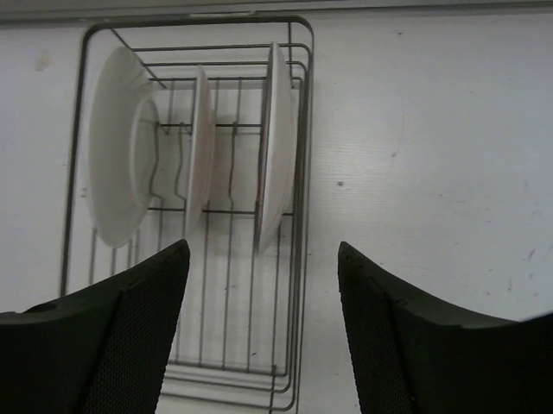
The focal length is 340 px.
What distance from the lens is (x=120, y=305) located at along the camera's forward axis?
0.277ft

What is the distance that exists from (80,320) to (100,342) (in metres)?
0.010

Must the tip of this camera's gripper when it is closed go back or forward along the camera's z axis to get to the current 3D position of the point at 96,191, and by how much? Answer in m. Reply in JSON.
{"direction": "forward", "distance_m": 0.129}

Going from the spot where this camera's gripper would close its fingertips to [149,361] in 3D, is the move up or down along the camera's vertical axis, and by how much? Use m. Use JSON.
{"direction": "down", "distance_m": 0.030}

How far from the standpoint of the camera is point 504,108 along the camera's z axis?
402 millimetres

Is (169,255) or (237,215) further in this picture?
(237,215)

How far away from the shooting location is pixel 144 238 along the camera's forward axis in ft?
1.500

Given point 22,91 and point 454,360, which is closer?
point 454,360

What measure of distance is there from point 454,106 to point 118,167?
0.385 m

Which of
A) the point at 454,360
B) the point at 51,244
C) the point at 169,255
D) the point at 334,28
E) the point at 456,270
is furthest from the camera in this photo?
the point at 51,244

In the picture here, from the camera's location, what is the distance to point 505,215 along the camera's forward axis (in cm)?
39.5

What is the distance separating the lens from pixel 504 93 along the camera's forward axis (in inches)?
15.85

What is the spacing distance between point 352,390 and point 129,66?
43.2 cm

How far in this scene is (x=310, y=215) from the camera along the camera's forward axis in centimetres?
42.8

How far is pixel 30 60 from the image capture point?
0.500 m

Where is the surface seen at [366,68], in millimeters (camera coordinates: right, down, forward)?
(115, -183, 428)

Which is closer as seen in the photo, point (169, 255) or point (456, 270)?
point (169, 255)

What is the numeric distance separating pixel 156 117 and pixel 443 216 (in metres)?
0.354

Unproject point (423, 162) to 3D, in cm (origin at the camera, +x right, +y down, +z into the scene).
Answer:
(18.0, -6.1, 41.1)

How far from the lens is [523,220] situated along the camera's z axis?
1.285ft

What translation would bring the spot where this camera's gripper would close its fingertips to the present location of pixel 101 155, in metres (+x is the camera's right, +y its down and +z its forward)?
(-0.139, -0.063, 0.129)

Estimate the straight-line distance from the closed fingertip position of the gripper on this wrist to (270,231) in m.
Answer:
0.122

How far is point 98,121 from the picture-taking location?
0.892 ft

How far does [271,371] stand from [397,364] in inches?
15.25

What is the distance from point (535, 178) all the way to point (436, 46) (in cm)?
19.9

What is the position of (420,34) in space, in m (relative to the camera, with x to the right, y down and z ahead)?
(0.181, -0.223, 0.421)

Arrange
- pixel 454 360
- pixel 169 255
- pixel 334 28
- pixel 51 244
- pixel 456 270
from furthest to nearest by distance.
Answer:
1. pixel 51 244
2. pixel 334 28
3. pixel 456 270
4. pixel 169 255
5. pixel 454 360
